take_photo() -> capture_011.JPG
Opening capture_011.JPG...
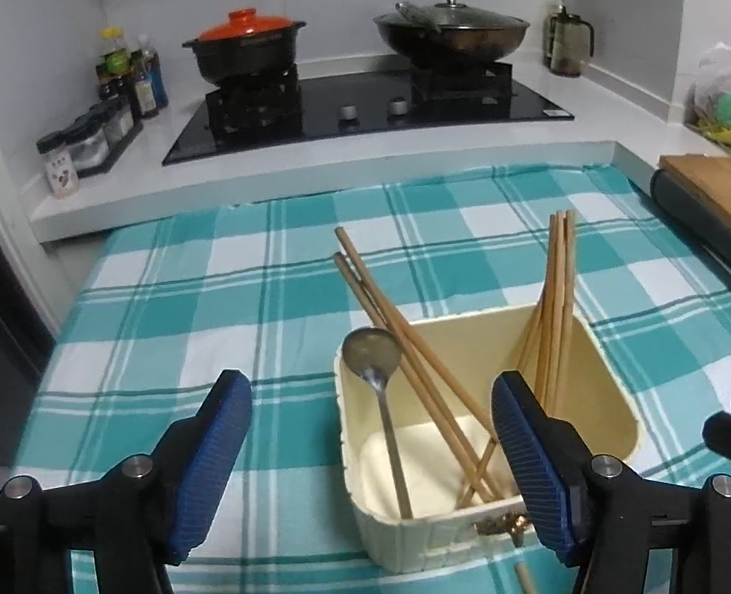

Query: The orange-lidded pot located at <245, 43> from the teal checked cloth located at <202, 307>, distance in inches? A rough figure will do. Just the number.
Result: 20
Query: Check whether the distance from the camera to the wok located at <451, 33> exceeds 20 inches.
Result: yes
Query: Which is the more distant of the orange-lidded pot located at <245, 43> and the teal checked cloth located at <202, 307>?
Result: orange-lidded pot
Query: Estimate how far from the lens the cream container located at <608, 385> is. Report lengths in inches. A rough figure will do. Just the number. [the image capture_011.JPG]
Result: 9
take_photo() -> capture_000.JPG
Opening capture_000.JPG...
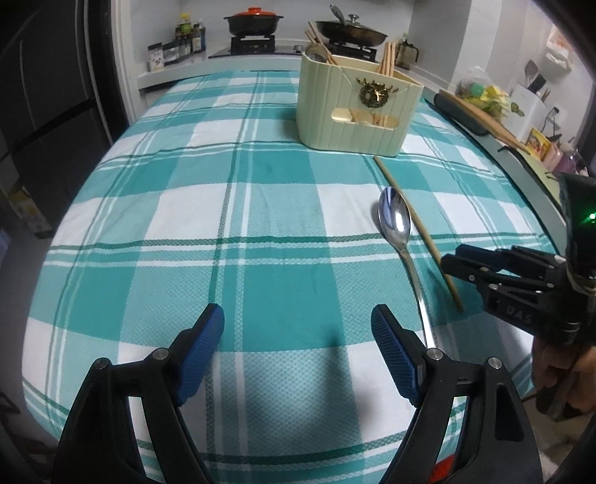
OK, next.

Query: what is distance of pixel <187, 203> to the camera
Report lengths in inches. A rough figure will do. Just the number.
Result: 9
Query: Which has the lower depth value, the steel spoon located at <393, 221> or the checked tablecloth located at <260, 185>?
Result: steel spoon
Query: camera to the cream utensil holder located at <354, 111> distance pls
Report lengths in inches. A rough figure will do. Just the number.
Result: 10
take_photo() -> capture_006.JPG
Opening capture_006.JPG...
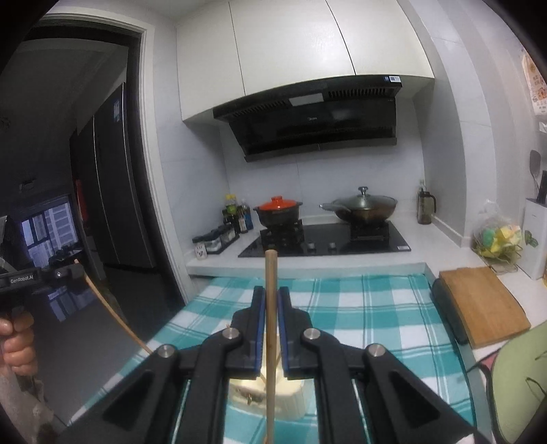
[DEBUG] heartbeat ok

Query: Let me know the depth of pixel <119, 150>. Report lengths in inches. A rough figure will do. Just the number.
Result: 32
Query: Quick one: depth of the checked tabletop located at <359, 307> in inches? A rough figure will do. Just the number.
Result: 22
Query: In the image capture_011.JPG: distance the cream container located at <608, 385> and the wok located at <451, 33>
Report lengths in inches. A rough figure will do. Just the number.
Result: 27
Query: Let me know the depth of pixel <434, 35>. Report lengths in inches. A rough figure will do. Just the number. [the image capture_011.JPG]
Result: 27
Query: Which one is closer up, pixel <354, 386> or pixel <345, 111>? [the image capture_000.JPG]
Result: pixel <354, 386>
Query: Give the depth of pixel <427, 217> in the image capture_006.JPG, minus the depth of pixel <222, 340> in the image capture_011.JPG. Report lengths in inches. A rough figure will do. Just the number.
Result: 18
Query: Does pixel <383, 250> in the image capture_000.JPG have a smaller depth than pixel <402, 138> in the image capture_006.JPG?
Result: yes
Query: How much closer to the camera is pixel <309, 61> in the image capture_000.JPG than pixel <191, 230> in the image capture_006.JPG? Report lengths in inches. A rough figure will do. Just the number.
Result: 32
